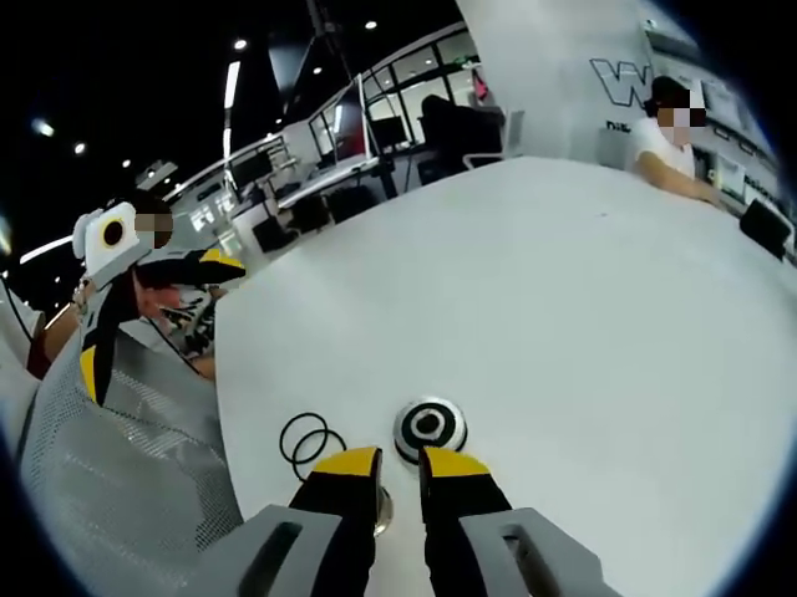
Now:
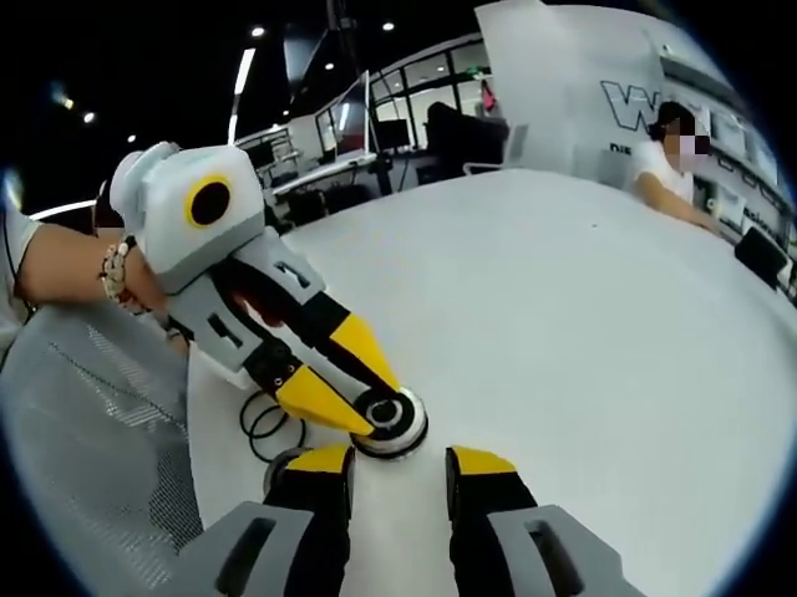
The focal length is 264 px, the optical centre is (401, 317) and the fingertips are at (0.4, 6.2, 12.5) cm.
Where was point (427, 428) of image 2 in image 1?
[466, 435]
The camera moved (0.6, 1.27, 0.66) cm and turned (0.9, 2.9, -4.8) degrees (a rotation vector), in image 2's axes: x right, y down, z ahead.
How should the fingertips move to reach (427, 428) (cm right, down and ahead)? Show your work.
Match in image 1: (466, 435)
Lens distortion: too large to triangulate
Estimated depth ≈ 13.2 cm
Right of the camera ≈ 1.4 cm
Down from the camera ≈ 5.9 cm
From the fingertips = (right, down, depth) - fingertips = (1.4, 5.9, 13.2) - (0.4, 6.2, 12.5) = (1.0, -0.3, 0.7) cm
Would closing now pinch that exact spot? maybe
